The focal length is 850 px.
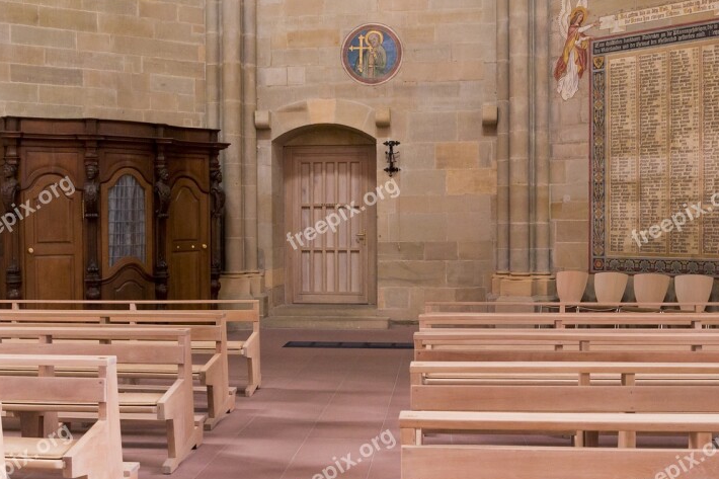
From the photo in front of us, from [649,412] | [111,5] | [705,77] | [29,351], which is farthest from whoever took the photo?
[111,5]

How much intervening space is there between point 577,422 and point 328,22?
8.97m

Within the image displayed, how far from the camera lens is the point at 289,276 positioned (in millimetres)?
11287

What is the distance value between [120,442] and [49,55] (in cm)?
716

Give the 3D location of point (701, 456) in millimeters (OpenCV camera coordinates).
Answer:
(859, 544, 2133)

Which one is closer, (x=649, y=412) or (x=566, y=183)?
(x=649, y=412)

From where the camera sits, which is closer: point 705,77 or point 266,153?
point 705,77

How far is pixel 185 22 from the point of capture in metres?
10.6

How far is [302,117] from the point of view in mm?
10714

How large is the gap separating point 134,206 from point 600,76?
5.27m

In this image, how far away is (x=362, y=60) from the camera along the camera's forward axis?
10.6m

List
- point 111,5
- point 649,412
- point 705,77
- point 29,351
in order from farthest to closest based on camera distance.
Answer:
point 111,5, point 705,77, point 29,351, point 649,412

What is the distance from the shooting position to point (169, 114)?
10.5 m

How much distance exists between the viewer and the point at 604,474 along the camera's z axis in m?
2.19

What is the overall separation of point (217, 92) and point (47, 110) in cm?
200

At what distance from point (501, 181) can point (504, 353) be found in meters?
6.10

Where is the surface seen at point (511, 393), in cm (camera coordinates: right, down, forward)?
(55, 55, 305)

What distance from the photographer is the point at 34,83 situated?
9.75 metres

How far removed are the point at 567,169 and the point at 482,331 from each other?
5312 millimetres

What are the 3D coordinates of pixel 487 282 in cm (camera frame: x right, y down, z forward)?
(157, 52, 1042)

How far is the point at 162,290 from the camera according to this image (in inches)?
352

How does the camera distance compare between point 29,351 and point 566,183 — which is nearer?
point 29,351

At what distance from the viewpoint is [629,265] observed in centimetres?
940
